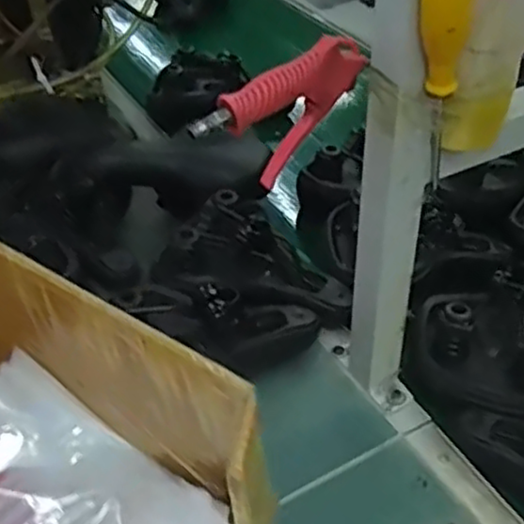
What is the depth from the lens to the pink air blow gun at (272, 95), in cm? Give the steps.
Opposite edges: (362, 54), (259, 183)
Physical size parallel to the image plane: about 12.7 cm
Size in pixels = sqrt((362 - 259)^2 + (183 - 54)^2) = 165 px
Focal length: about 700 px
Depth = focal length * physical size / size in pixels = 700 * 12.7 / 165 = 53.9 cm
